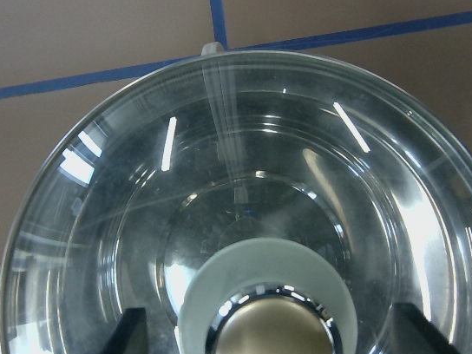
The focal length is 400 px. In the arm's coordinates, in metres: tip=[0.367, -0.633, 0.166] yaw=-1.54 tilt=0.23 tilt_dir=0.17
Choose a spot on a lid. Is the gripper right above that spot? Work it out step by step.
Lid: at (92, 226)
Going straight down, the gripper lands at: (266, 313)
Error right in the image ≈ -0.088 m
Error up in the image ≈ 0.035 m
Image right, in the arm's axes = (cos(yaw), sin(yaw)) = (cos(-1.54), sin(-1.54)) = (0.031, -1.000)
Image up, in the arm's axes = (-sin(yaw), cos(yaw)) = (1.000, 0.031)
Move = error right × image right + error up × image up = -0.088 × (0.031, -1.000) + 0.035 × (1.000, 0.031) = (0.032, 0.089) m
Target = tip + move = (0.367, -0.633) + (0.032, 0.089) = (0.399, -0.544) m
Distance to move = √(0.032² + 0.089²) = 0.095 m
Lined up (within 0.02 m)? 0.095 ≥ 0.02, so no
